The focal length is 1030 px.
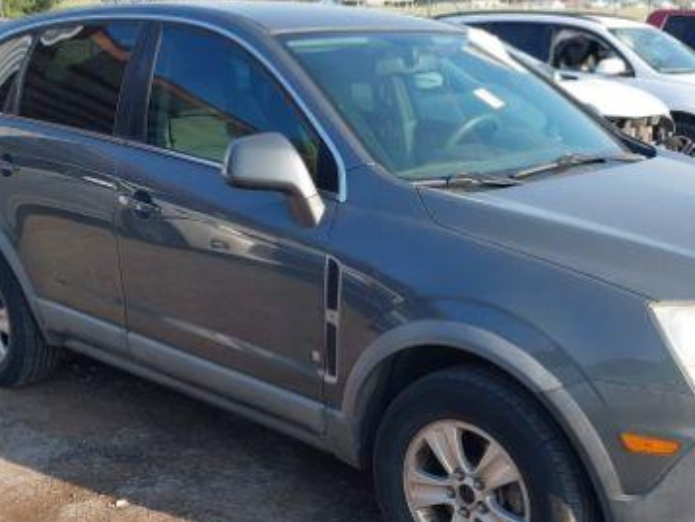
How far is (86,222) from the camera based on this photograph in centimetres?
438

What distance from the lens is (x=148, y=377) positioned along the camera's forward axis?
4347 millimetres

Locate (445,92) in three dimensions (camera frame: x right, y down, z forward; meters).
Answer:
(0.38, -0.65, 4.00)

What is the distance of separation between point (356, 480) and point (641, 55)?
8.11 meters

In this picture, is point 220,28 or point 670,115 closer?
point 220,28

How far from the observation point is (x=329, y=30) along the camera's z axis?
407 cm

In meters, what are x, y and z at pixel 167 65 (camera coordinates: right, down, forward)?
(-0.71, -0.77, 4.18)

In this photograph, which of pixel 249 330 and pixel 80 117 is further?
pixel 80 117

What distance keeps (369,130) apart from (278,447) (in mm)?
1606

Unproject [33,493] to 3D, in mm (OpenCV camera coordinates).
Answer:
(-1253, 933, 4120)

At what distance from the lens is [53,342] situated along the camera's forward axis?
191 inches

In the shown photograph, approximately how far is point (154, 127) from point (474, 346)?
1.80 m

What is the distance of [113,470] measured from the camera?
4.31 m

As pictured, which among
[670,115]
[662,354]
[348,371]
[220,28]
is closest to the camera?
[662,354]

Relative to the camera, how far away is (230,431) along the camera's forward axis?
4.67 m

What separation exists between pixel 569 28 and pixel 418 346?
860 centimetres

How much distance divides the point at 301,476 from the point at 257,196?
4.13 ft

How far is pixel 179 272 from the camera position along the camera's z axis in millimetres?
3959

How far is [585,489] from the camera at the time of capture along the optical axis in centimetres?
292

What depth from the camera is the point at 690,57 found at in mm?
11382

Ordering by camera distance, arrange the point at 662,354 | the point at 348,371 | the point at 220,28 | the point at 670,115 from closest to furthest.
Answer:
the point at 662,354
the point at 348,371
the point at 220,28
the point at 670,115

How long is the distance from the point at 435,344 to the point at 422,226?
0.39 m

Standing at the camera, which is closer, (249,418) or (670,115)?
(249,418)
